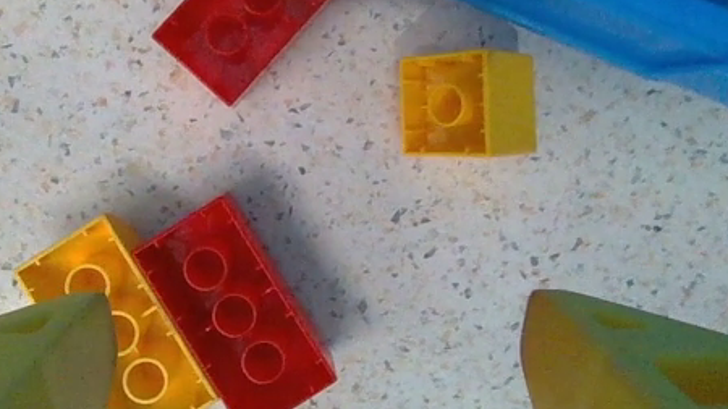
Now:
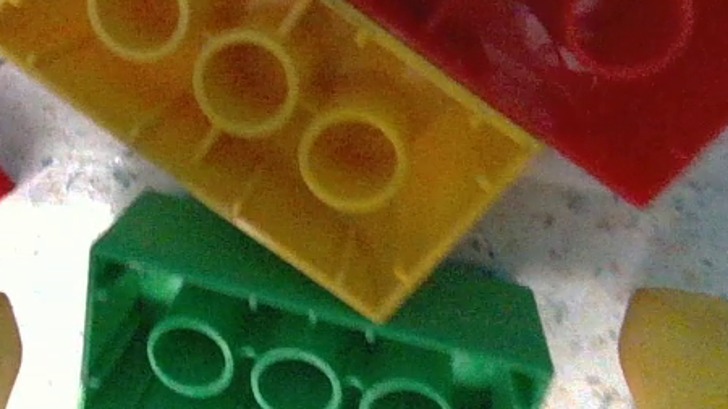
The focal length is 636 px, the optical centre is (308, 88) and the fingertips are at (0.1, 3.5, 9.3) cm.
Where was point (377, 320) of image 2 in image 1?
out of view
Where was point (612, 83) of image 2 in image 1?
[255, 382]
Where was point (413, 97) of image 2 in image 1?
[181, 362]
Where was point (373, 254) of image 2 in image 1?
out of view
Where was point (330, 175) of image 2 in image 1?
[134, 385]
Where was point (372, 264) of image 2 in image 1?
out of view
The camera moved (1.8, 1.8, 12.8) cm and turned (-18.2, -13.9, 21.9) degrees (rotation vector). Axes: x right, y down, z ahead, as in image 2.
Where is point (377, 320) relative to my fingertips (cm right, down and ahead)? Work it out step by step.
Same point in image 1: out of view, so can't triangulate
Estimated depth ≈ 8.2 cm
Right of the camera = (x − centre x) × depth / focal length = (377 − 308) × 8.2 / 636 = 0.9 cm
Down from the camera = (y − centre y) × depth / focal length = (320 − 88) × 8.2 / 636 = 3.0 cm
Offset = (right, down, depth) − fingertips = (0.9, 3.0, 8.2) − (0.1, 3.5, 9.3) = (0.8, -0.5, -1.1) cm
Between the fingers? yes
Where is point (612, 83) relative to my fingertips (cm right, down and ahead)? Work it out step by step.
Same point in image 1: (255, 382)
Lens distortion: small
With the camera's turn undone = (255, 382) rotated by (18.2, 13.9, -21.9) degrees = (476, 140)
Shift in x = 476 − 612 = -136 px
Pixels from centre = 476 − 308 = 168 px
Depth = (focal length × move right − pixels from centre × move ahead) / shift = (636 × 1.8 − 168 × 12.8) / (-136) = (1144.8 − 2150.4) / (-136) = -1005.6 / (-136) = 7.4 cm
Right of the camera = (x − centre x) × depth / focal length = (612 − 308) × 7.4 / 636 = 3.5 cm
Down from the camera = (y − centre y) × depth / focal length = (83 − 88) × 7.4 / 636 = -0.1 cm
Offset = (right, down, depth) − fingertips = (3.5, -0.1, 7.4) − (0.1, 3.5, 9.3) = (3.4, -3.6, -1.9) cm
Between the fingers? no
